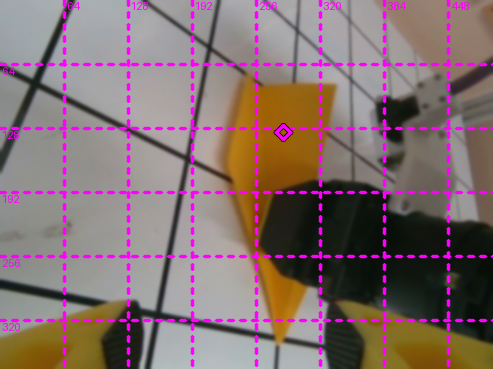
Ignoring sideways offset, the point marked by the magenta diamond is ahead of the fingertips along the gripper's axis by 221 millimetres.
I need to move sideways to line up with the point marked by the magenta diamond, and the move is 41 millimetres right.
